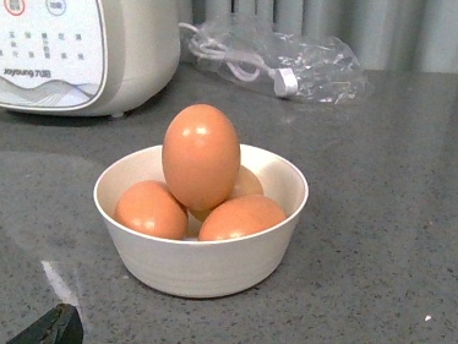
Prompt: How far in front of the end effector tip, along its axis, is the egg @ (202,156) (centimeters)? Roughly is fine. Don't use digits.
Response: Sixteen centimetres

Prompt: would 7.8 centimetres of forward travel leave the gripper short of the bowl @ (200,268)
True or false?
Response: True

Prompt: What's the lateral misalignment of the egg @ (202,156) relative to the jaws (centimeters)? Roughly is fine. Don't use digits.
Response: Left by two centimetres

Prompt: Lateral offset direction of the bowl @ (200,268) relative to the TCP: left or right?
Response: Left

